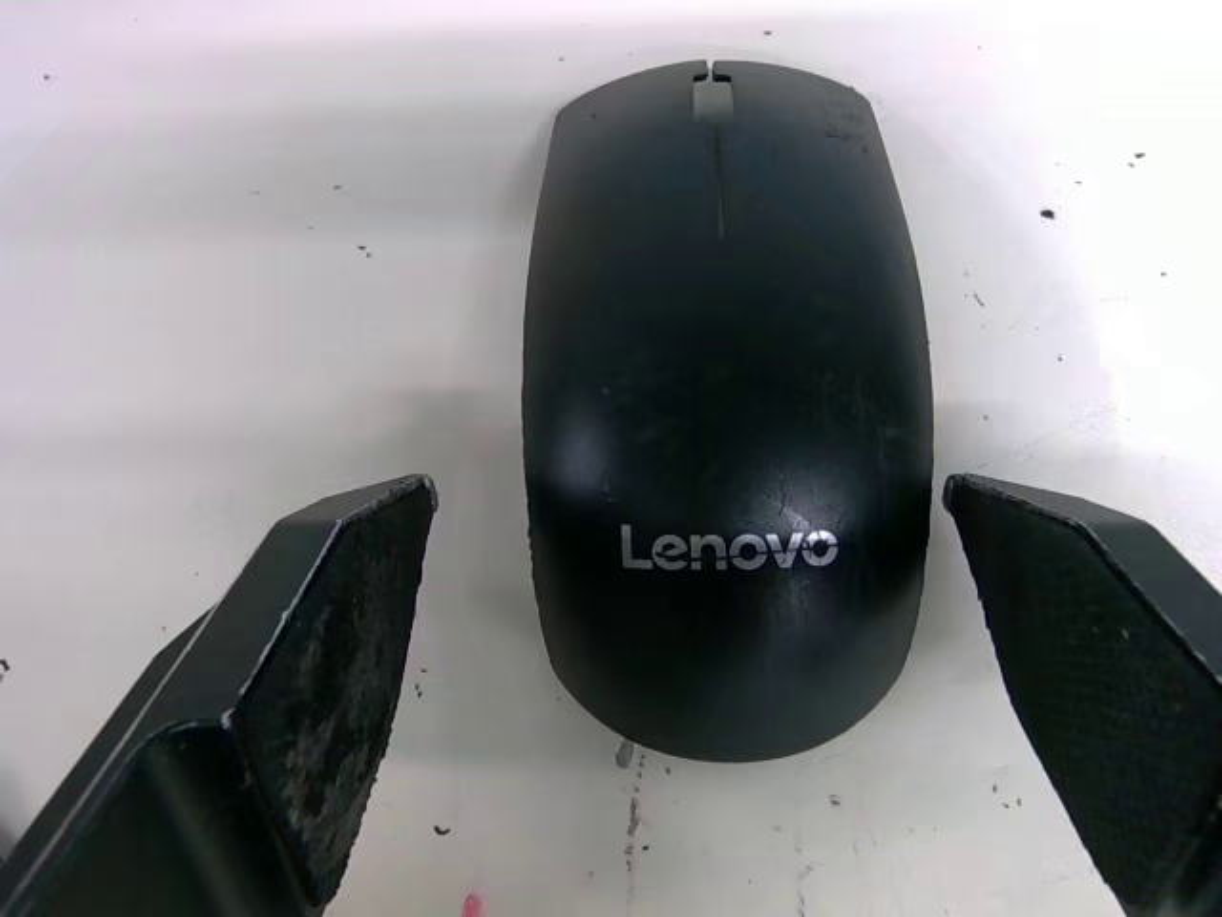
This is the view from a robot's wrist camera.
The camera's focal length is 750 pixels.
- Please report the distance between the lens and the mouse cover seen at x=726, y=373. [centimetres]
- about 9.3 centimetres
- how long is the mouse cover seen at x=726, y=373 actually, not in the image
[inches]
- about 4.2 inches
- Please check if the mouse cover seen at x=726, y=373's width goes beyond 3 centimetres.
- yep
